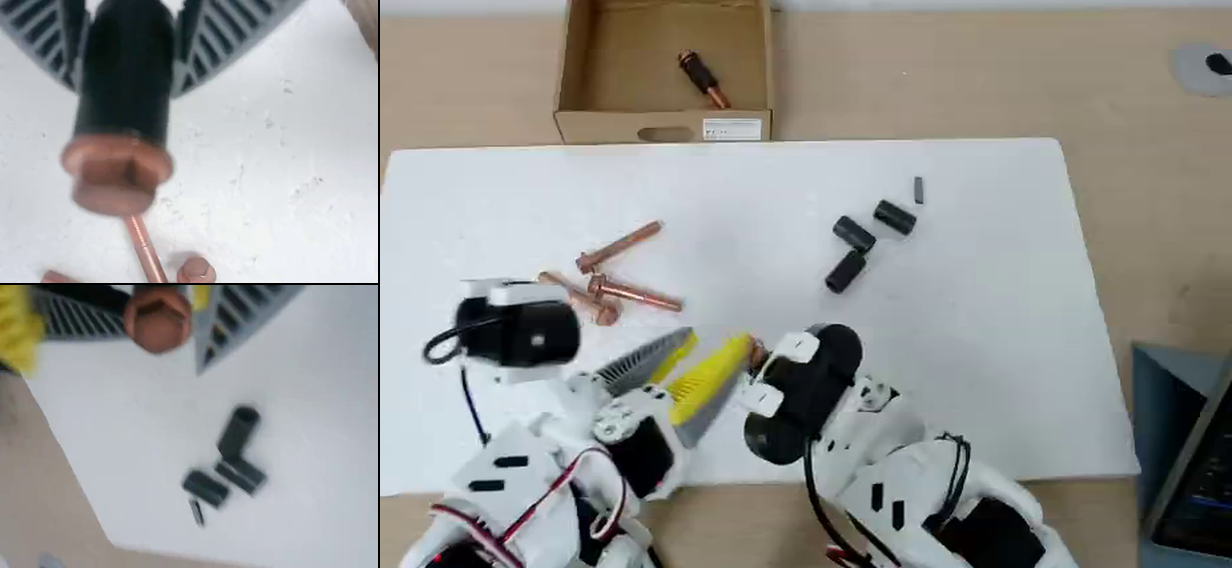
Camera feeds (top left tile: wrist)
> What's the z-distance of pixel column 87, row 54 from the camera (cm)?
about 11.3 cm
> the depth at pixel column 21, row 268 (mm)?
about 212 mm
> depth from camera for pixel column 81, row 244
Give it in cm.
about 22.4 cm
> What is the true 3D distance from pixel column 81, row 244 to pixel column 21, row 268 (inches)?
about 1.9 in
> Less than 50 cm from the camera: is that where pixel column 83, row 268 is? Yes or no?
yes
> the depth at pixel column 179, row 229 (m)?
about 0.219 m
